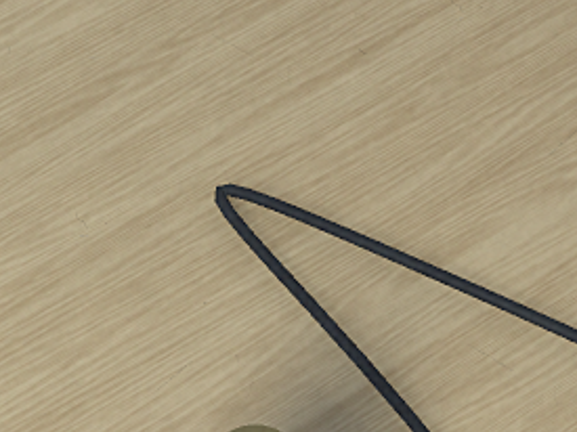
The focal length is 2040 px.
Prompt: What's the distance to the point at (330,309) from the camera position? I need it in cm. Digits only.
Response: 82.5

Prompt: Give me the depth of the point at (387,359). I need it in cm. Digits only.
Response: 81.1

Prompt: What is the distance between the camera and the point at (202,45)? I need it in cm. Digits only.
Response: 90.4

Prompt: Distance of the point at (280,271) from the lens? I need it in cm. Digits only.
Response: 83.1

